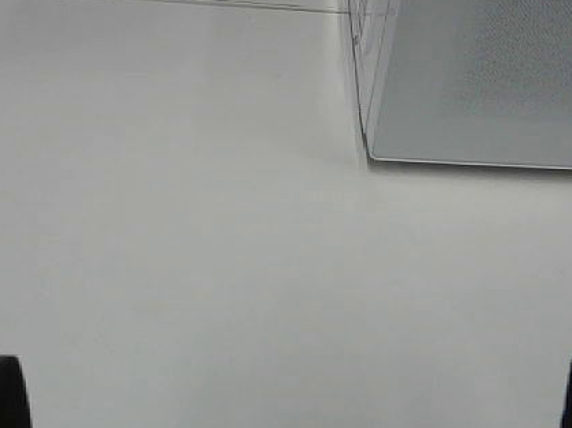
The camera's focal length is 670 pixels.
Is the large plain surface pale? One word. Yes
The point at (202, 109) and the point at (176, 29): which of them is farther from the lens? The point at (176, 29)
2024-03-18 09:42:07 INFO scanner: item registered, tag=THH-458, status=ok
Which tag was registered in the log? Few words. THH-458
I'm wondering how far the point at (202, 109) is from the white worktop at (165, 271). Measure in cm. Around 18.1 cm
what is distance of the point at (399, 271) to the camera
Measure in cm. Around 45.3 cm
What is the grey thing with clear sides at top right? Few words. A bin or tray
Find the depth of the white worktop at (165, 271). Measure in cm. Around 44.3 cm
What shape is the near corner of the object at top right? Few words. Slightly rounded corner
